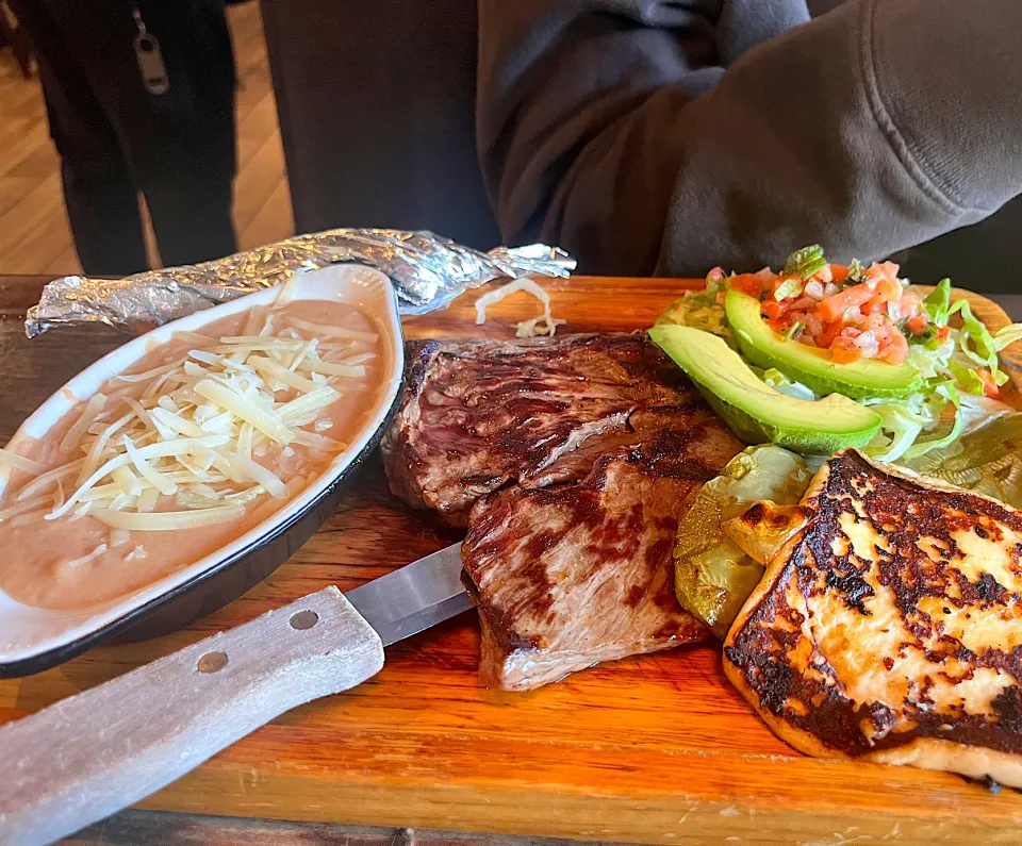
Whats the length of the avocado slice @ x=762, y=400
Roughly is fine. Spell it out.
Answer:
three inches
Whats the length of the crumpled aluminum foil @ x=284, y=259
Roughly is fine. Spell it out.
Answer:
eight inches
camera to the sliced steak piece @ x=520, y=411 distance pls
Roughly is fine. Spell it out.
Answer:
fifteen inches
Measure the width of the grilled steak @ x=559, y=491 from the image. Roughly is fine. Spell it out.
Answer:
four inches
Let me check the distance from the grilled steak @ x=559, y=491 to the avocado slice @ x=762, y=400. Roughly is fine. Spell it out.
Answer:
three inches
how far the white cheese shred pile @ x=524, y=326 from the crumpled aluminum foil @ x=284, y=259
Roughly is fine. Spell it out.
Answer:
four inches
